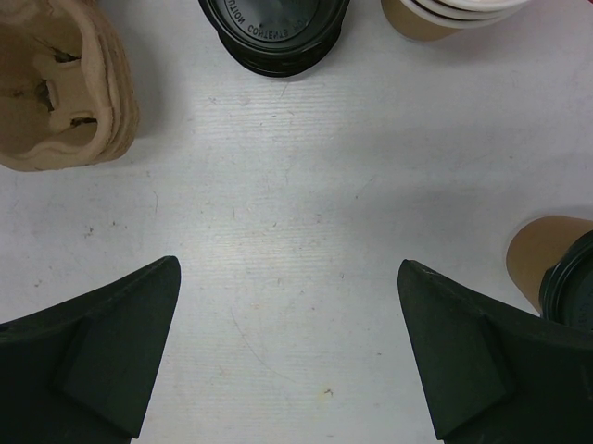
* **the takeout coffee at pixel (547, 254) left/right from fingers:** Right: 158 millimeters
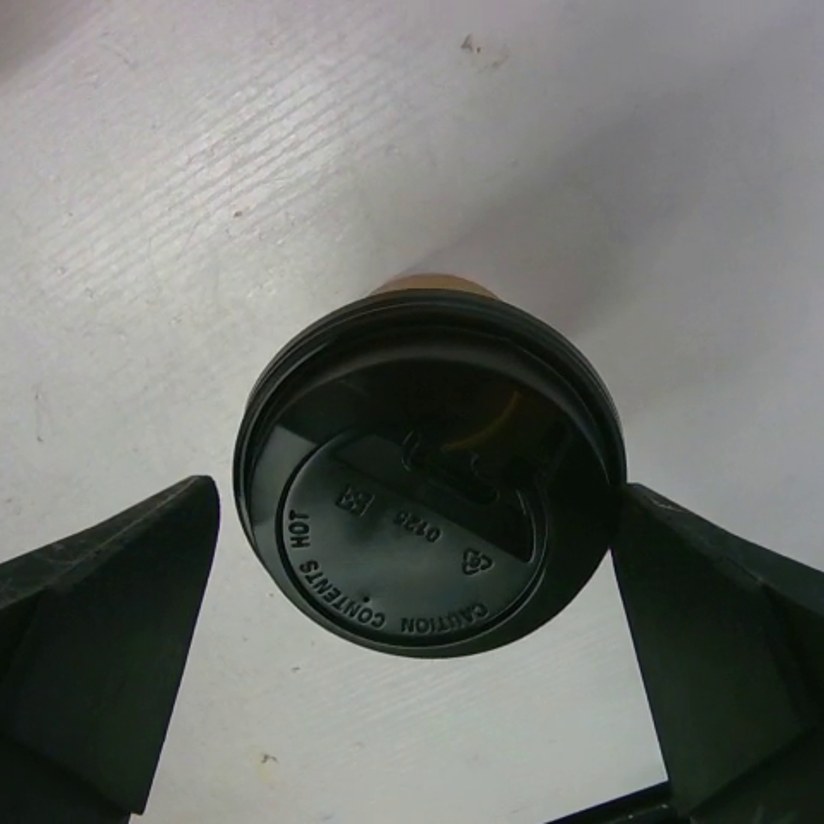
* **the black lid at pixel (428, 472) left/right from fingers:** Right: 4 millimeters
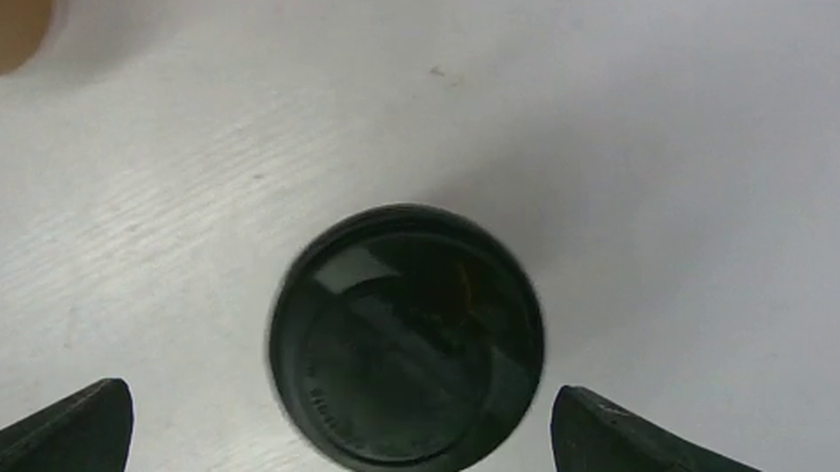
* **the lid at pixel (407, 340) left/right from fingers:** Right: 20 millimeters
